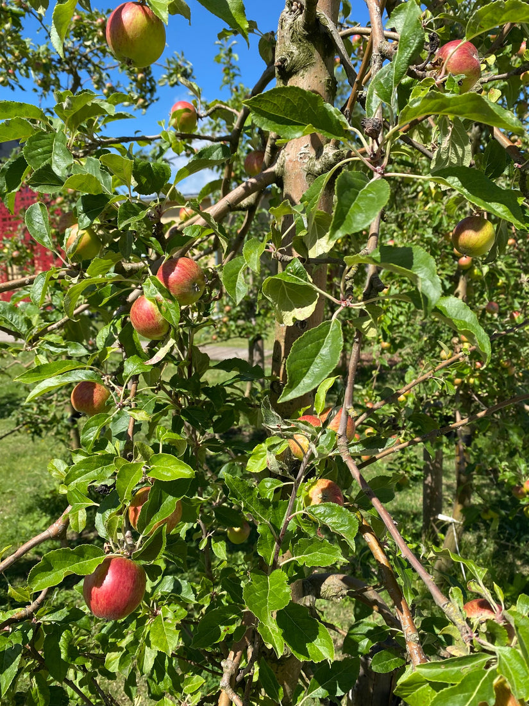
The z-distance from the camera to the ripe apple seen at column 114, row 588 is 0.756 meters.
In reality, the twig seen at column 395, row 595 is 0.015 meters wide.
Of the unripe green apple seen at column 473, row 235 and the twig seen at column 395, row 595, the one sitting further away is the unripe green apple.
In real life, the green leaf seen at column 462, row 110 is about 0.094 meters long.
